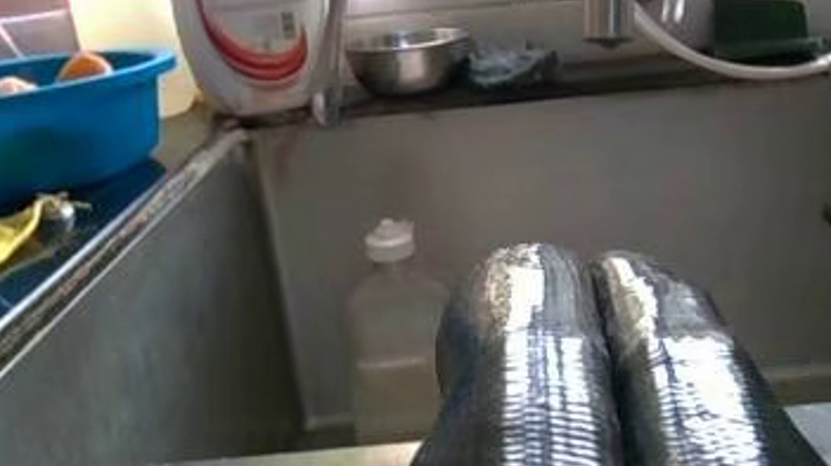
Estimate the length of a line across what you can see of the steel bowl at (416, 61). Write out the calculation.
Actual size: about 7.4 cm
Edge pixels: (353, 70), (466, 55)
Size in pixels = sqrt((466 - 353)^2 + (70 - 55)^2) = 114 px
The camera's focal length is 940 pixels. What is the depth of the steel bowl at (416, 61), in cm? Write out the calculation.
Distance = focal length * actual size / size in pixels = 940 * 7.4 / 114 = 61.0 cm
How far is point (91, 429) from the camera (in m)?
0.350
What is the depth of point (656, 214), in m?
0.652
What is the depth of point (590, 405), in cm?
6.8
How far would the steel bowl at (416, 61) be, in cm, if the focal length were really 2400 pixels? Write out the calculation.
Distance = focal length * actual size / size in pixels = 2400 * 7.4 / 114 = 155.8 cm
